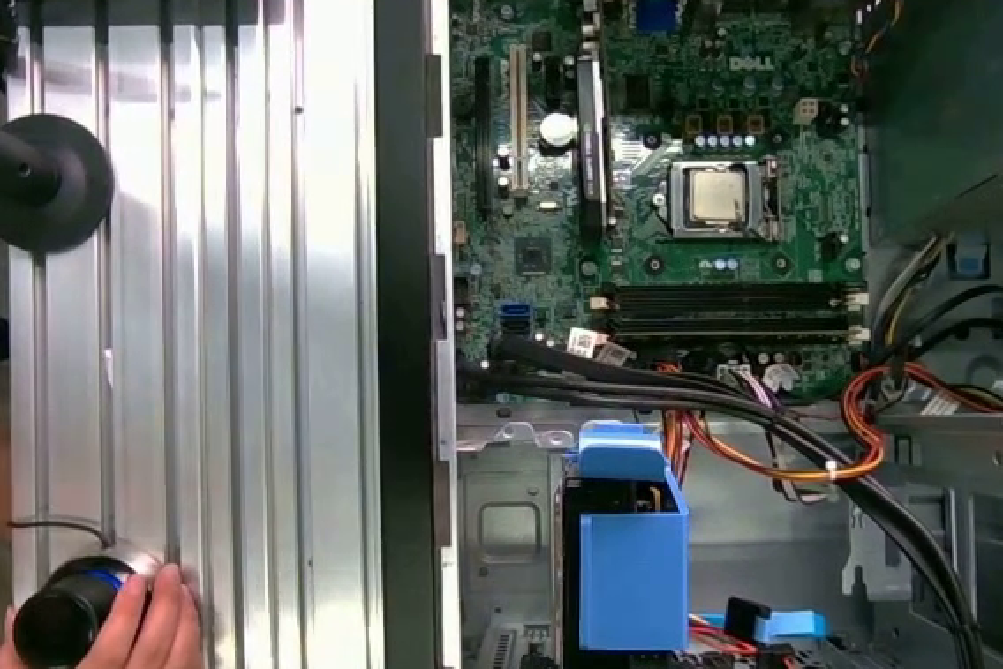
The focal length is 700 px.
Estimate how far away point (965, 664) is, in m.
0.29
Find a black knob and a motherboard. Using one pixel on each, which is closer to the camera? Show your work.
Black knob: at (60, 620), depth ~ 37.1 cm
Motherboard: at (657, 143), depth ~ 41.3 cm
Compare the depths: 37.1 < 41.3
Closer: black knob
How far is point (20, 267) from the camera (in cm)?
42.1
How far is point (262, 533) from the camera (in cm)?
42.3
